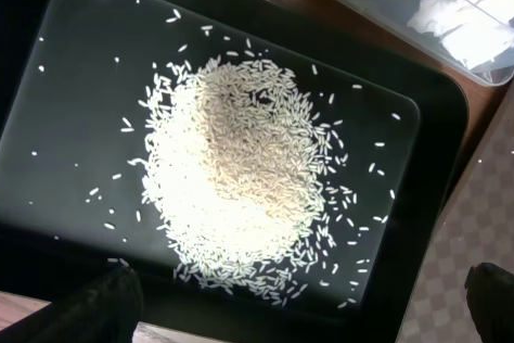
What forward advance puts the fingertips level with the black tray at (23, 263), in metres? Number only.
0.083
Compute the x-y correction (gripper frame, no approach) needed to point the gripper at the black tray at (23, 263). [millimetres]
left 160 and down 70
